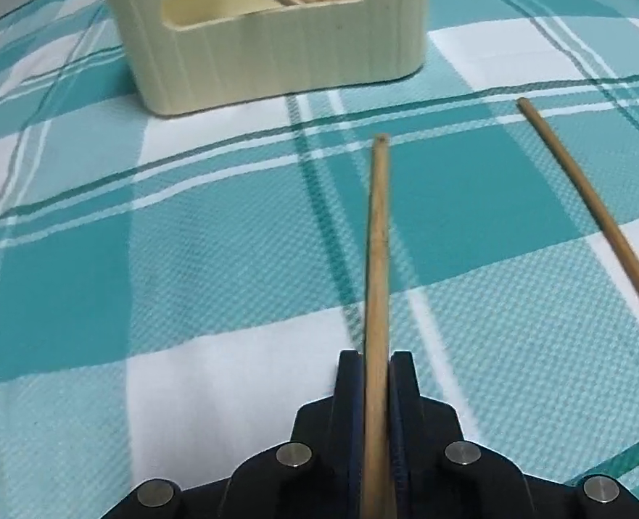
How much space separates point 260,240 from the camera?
16.0 cm

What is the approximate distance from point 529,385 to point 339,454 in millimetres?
66

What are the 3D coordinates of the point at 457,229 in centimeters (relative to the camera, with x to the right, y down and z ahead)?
(4.8, -1.1, 15.3)

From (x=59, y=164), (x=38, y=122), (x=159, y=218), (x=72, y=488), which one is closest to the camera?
(x=72, y=488)

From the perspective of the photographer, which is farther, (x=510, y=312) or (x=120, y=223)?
(x=120, y=223)

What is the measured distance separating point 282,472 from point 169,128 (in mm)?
186

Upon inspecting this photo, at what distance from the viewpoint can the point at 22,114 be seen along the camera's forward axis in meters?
0.257

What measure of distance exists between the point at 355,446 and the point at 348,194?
4.06 inches

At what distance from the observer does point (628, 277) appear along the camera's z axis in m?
0.131

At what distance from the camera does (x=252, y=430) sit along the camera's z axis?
119 millimetres

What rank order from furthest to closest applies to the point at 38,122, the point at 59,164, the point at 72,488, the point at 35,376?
the point at 38,122 > the point at 59,164 > the point at 35,376 > the point at 72,488

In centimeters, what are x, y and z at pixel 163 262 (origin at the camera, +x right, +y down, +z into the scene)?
(-5.8, 0.1, 16.0)

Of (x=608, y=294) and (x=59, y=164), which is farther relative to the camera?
(x=59, y=164)

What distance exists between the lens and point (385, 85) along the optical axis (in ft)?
0.702

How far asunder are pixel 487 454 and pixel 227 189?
13.9 centimetres

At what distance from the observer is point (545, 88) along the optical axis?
20.2cm

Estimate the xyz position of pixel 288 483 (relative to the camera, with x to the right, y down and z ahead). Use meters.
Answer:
(-0.006, 0.040, 0.073)

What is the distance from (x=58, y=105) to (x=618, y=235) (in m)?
0.322

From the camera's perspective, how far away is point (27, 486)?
4.38 inches

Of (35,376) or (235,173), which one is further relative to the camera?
(235,173)

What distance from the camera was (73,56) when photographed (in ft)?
0.985

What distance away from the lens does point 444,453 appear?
0.077 metres

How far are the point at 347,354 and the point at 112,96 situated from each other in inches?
8.73
